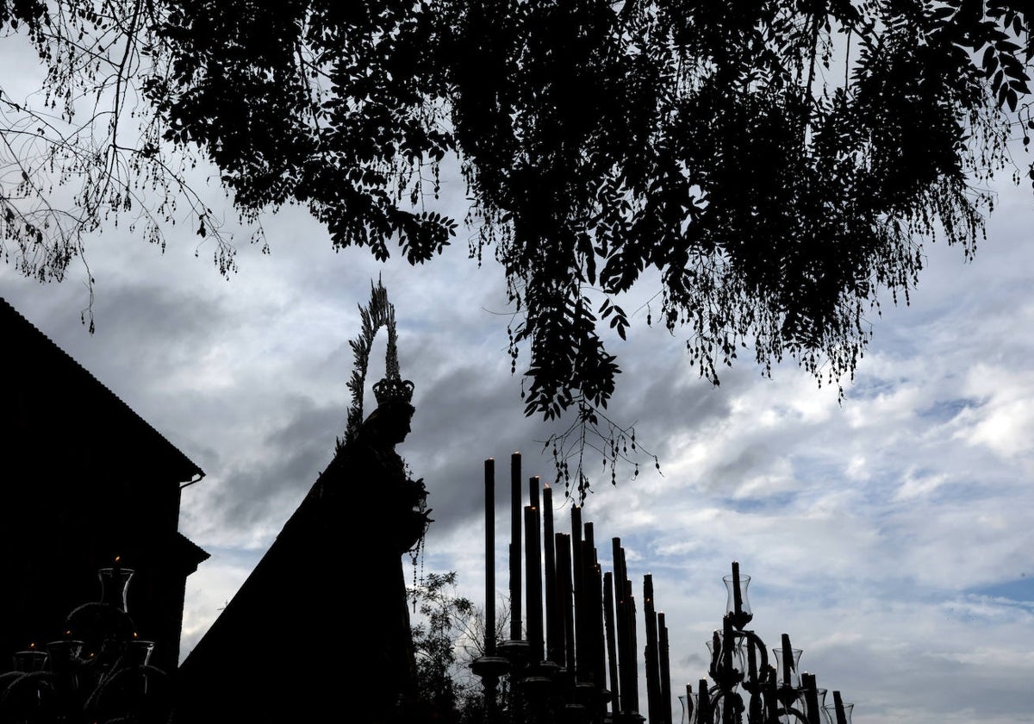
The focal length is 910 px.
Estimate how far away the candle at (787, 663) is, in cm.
600.8
